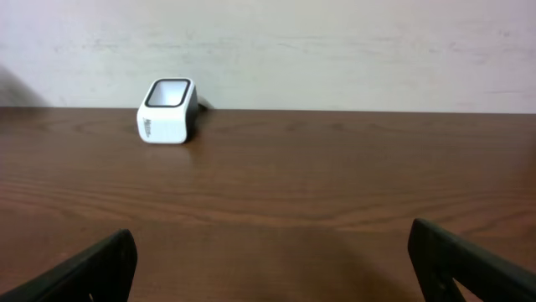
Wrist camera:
Operator: How far away does the scanner sit from the point where this was shot? I need it in cm.
Robot: 45.8 centimetres
Operator: Looking at the image, is the scanner situated on the gripper's left or right?
Robot: left
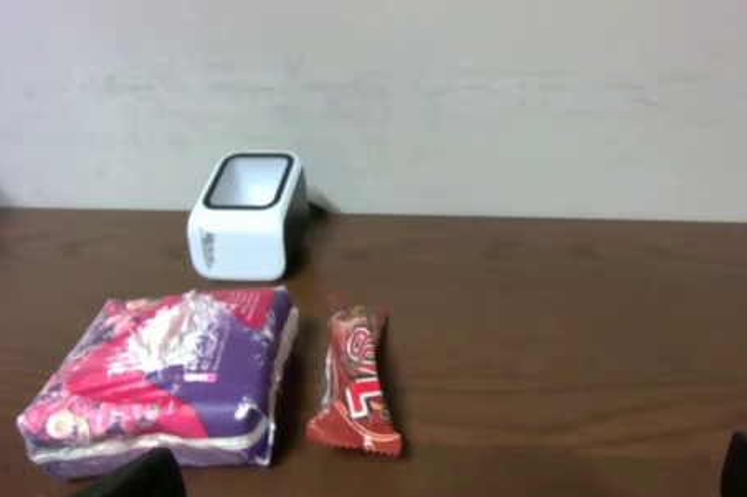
Operator: How far away does the candy bar seen at (x=357, y=385) sit from the point where this was shot? I need it in cm.
Robot: 31.2 centimetres
Operator: Looking at the image, is the candy bar seen at (x=357, y=385) situated on the gripper's left or right?
Robot: left
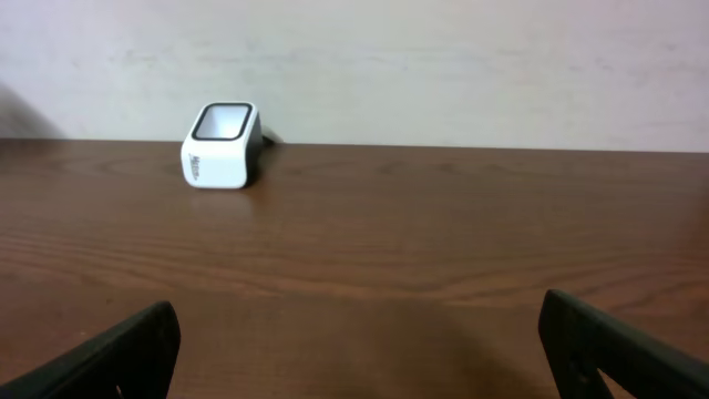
Operator: How far away does the scanner sit from the point where this was shot? I need it in cm.
Robot: 45.7 centimetres
Operator: Looking at the image, is the scanner situated on the gripper's left or right?
Robot: left
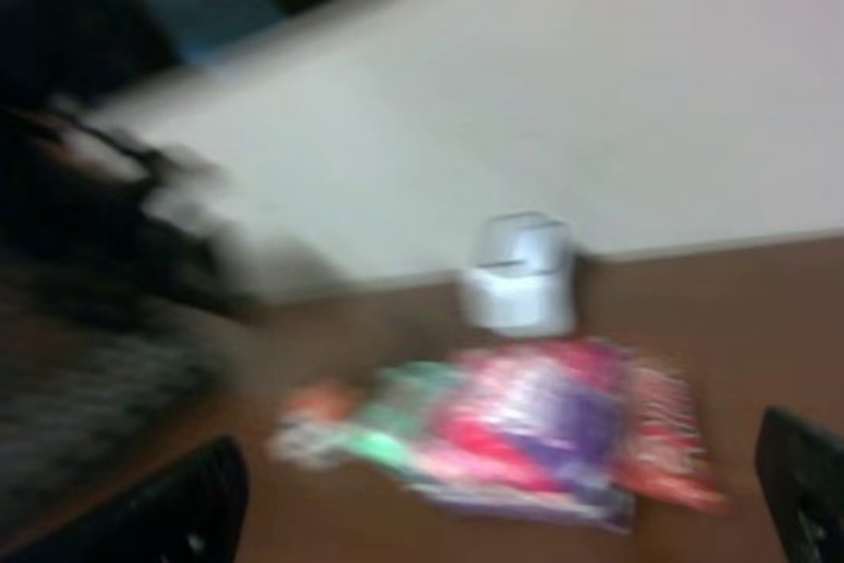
Operator: How far away does the white barcode scanner seen at (x=518, y=272) sit from the point where this was shot? I need it in cm.
Robot: 51.3 centimetres
Operator: Looking at the image, is the white barcode scanner seen at (x=518, y=272) situated on the gripper's left or right?
Robot: right
